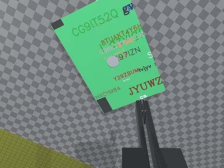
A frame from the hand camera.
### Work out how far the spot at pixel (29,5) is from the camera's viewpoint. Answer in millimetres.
272 mm

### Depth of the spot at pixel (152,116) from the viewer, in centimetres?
36.1 cm

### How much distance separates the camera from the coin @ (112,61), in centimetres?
27.3 cm

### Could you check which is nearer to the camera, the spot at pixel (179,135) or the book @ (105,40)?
The book @ (105,40)

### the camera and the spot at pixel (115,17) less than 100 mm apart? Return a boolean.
False

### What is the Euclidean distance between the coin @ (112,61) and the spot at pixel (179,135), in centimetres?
24.1 cm

